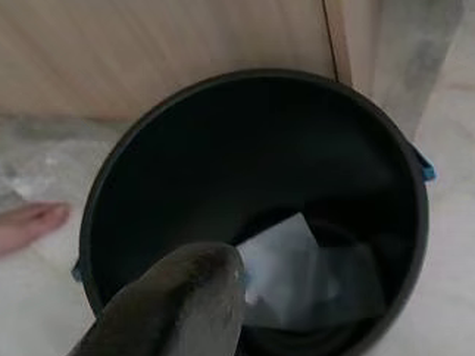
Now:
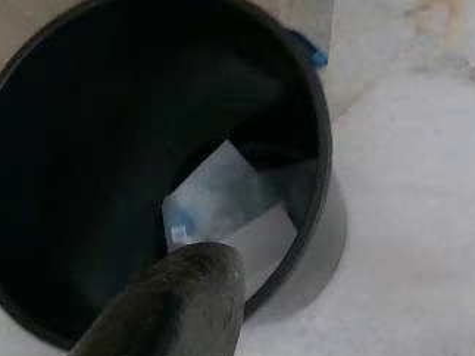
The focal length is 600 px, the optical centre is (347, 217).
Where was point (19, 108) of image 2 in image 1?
[155, 142]
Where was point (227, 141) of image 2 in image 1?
[299, 214]
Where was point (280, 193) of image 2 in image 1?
[332, 271]
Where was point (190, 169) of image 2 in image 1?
[257, 229]
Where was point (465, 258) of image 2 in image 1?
out of view
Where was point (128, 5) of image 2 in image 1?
[273, 82]
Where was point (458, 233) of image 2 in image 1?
out of view
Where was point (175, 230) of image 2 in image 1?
hidden
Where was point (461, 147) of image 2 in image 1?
out of view
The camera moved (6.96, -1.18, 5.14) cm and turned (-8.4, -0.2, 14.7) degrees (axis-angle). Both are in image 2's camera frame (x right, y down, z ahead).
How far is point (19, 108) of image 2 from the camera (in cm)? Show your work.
Same point in image 1: (155, 142)
Lens distortion: small
Without the rotation = (155, 142) rotated by (8.4, 0.2, -14.7) degrees = (128, 104)
Shift in x = 128 - 19 = 109 px
Pixels from centre = 128 - 347 = -219 px
Depth = (focal length × move right - pixels from centre × move ahead) / shift = (600 × 6.96 - (-219) × 5.14) / 109 = (4176 - (-1125.66)) / 109 = 5301.66 / 109 = 48.6 cm
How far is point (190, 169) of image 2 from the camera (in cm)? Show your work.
Same point in image 1: (257, 229)
Lens distortion: small
Without the rotation = (257, 229) rotated by (8.4, 0.2, -14.7) degrees = (253, 164)
Shift in x = 253 - 190 = 63 px
Pixels from centre = 253 - 347 = -94 px
Depth = (focal length × move right - pixels from centre × move ahead) / shift = (600 × 6.96 - (-94) × 5.14) / 63 = (4176 - (-483.16)) / 63 = 4659.16 / 63 = 74.0 cm
